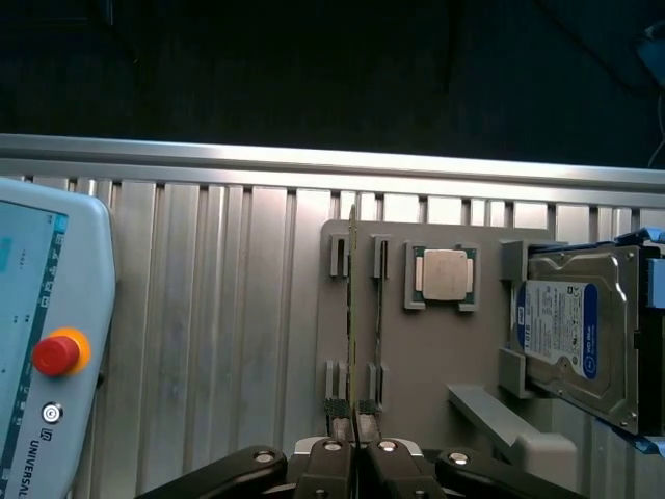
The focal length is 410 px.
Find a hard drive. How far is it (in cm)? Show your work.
Position in the image: (587, 332)
Endpoints: (588, 245), (588, 412)
Apparent span = 412 − 245 = 167 px
Actual span ≈ 10.4 cm
Distance from the camera = focal length × actual span ÷ apparent span = 410 × 10.4 ÷ 167 = 25.5 cm
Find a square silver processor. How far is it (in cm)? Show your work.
Position in the image: (447, 283)
Endpoints: (446, 250), (446, 299)
Apparent span = 299 − 250 = 49 px
Actual span ≈ 4.2 cm
Distance from the camera = focal length × actual span ÷ apparent span = 410 × 4.2 ÷ 49 = 35.1 cm
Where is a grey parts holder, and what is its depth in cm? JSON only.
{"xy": [440, 345], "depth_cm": 35.9}
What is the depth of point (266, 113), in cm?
122.2
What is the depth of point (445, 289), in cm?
34.8
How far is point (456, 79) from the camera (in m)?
1.254
